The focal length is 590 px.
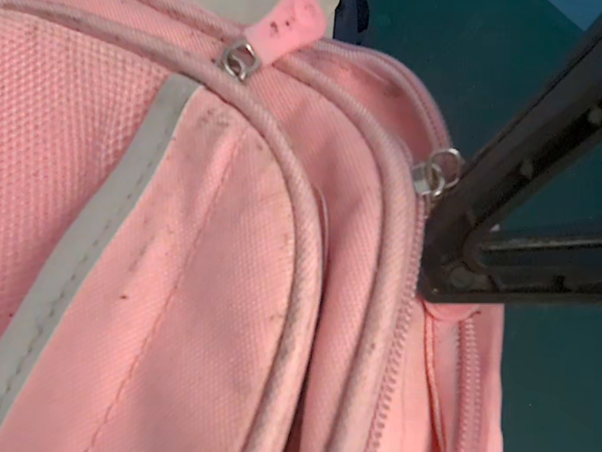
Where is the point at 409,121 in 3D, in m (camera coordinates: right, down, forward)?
(0.029, -0.026, 0.155)

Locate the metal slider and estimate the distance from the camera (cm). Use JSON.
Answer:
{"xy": [432, 176], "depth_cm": 12.8}

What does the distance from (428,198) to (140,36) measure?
0.08 metres

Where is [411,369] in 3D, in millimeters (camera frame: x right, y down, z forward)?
(23, 28, 120)

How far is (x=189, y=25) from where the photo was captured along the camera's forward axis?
15.2 cm

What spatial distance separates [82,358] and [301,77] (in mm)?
79

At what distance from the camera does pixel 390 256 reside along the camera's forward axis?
0.11 metres

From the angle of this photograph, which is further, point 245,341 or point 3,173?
point 3,173

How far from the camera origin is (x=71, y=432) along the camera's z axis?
10.6 centimetres

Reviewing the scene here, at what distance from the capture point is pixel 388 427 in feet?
0.36

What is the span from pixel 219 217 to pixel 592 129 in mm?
74

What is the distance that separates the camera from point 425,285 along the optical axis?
0.12 meters

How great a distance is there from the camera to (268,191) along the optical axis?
0.12 metres

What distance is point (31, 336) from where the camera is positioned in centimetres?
11.1

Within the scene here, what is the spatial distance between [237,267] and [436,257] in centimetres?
4.2

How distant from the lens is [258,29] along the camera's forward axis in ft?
0.48

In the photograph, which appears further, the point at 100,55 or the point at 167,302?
the point at 100,55
